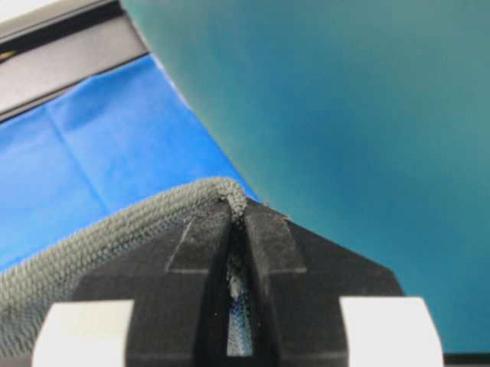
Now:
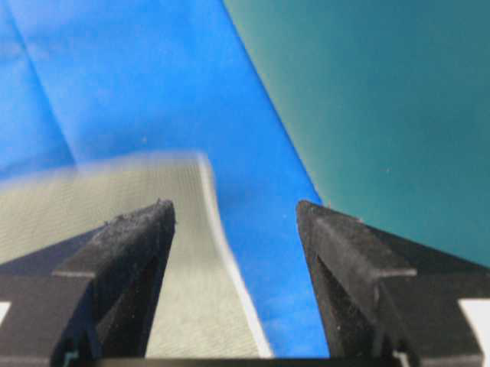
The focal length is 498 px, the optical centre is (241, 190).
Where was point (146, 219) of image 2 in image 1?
on the gripper
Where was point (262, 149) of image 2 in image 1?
hidden
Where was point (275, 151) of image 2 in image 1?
hidden
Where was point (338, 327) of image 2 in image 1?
[257, 325]
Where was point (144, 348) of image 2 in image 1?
on the gripper
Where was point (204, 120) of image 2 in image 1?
hidden
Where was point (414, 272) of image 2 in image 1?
on the gripper
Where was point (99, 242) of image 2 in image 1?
on the gripper
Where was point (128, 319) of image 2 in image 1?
on the gripper
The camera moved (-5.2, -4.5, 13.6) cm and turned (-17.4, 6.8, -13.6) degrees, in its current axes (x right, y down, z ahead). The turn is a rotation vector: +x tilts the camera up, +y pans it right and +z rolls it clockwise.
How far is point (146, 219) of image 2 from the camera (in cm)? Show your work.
Match in image 1: it moves with the camera, so can't triangulate
Depth ≈ 12.9 cm
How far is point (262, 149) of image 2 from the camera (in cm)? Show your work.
Match in image 1: hidden, so can't triangulate
Depth ≈ 35.2 cm
